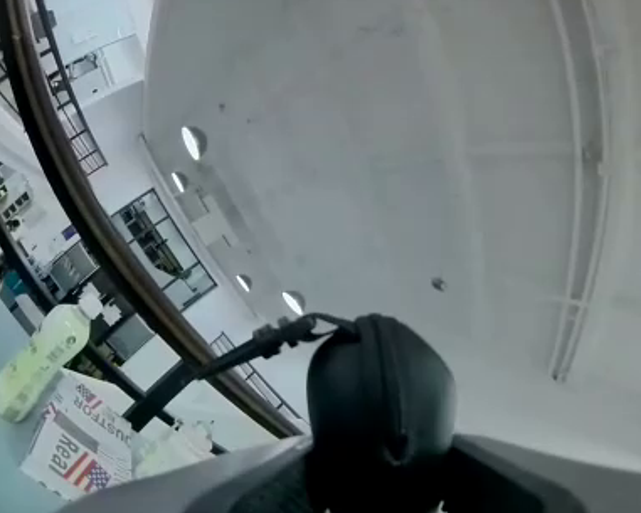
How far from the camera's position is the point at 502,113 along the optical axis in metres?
1.850

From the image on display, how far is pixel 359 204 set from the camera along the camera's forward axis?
3937mm

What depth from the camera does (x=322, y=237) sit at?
16.664 ft

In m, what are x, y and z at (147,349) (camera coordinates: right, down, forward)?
(-4.799, 2.236, 6.216)

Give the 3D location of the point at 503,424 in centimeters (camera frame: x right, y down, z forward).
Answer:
(232.6, 213.6, 224.4)

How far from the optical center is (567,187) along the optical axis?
1612mm

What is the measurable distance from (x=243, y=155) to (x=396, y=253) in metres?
3.733

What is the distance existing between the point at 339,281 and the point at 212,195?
4254mm

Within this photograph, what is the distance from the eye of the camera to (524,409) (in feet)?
7.281

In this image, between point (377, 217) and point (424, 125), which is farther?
point (377, 217)

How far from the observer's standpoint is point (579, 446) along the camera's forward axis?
142.2 cm

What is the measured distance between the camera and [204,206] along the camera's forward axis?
250.91 inches

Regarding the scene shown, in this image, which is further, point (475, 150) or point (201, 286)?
point (201, 286)

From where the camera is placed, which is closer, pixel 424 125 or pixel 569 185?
pixel 569 185

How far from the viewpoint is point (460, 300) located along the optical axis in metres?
3.289

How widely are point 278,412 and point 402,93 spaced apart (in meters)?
3.072

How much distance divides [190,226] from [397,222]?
5.107m
